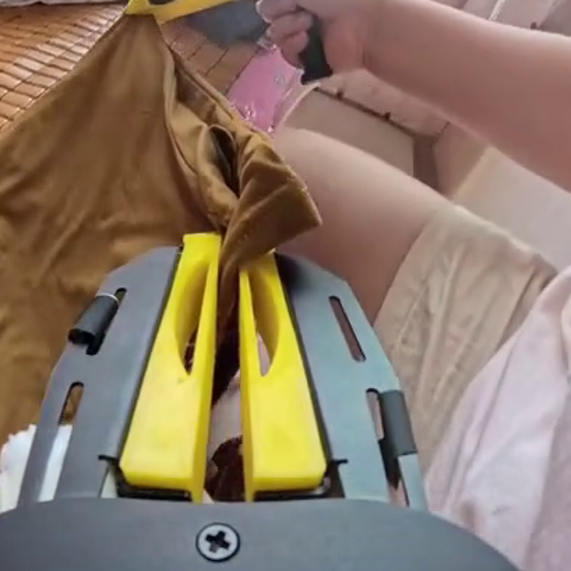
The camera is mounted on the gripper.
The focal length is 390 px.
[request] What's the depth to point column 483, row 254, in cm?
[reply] roughly 28.4 centimeters
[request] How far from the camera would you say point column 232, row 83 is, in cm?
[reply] roughly 51.8 centimeters
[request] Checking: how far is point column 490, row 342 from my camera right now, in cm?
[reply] roughly 25.2 centimeters
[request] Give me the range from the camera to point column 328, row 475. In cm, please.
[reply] roughly 6.8 centimeters
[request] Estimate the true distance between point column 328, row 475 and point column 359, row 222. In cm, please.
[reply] roughly 26.9 centimeters
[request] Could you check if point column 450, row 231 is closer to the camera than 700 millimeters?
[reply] yep
